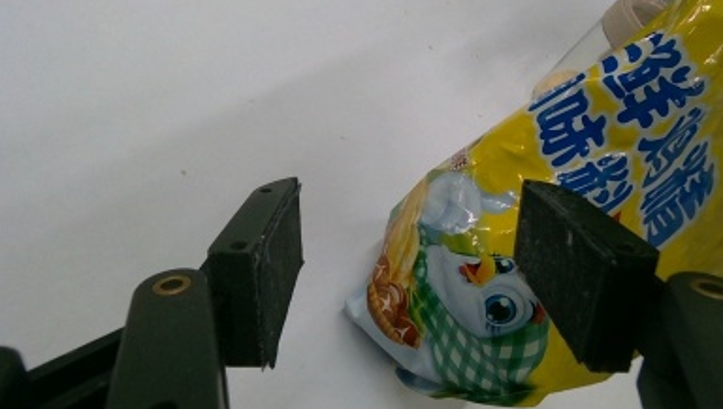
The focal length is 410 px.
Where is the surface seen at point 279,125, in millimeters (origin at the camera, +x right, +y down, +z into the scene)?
(-49, -47, 243)

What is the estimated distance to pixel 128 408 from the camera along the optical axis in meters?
0.05

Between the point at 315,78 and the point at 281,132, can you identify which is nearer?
the point at 281,132

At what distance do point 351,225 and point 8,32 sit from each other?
207 millimetres

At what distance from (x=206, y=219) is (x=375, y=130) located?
0.12 metres

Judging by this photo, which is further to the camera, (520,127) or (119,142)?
(119,142)

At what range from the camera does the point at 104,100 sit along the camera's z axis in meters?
0.21

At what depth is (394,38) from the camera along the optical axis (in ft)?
1.05

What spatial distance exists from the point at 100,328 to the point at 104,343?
121 mm

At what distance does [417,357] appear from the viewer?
0.523ft

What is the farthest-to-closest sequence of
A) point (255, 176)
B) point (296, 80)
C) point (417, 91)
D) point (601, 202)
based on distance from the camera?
point (417, 91)
point (296, 80)
point (255, 176)
point (601, 202)

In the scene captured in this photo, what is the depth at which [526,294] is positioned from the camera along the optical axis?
0.12m

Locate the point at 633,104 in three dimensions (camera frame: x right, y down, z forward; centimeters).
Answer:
(8.1, -3.0, 11.9)

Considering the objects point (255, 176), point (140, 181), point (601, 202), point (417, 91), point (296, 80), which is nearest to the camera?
point (601, 202)

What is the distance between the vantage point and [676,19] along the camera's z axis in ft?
0.38

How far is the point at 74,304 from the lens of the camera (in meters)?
0.17

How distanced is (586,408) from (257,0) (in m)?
0.33

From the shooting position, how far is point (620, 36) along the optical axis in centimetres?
26.7

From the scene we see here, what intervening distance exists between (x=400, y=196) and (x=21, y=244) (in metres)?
0.18

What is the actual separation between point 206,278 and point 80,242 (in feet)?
0.47

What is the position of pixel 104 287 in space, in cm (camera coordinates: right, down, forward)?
(-10.9, 3.5, 17.4)

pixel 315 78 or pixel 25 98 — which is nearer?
pixel 25 98

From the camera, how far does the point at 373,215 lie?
0.773ft
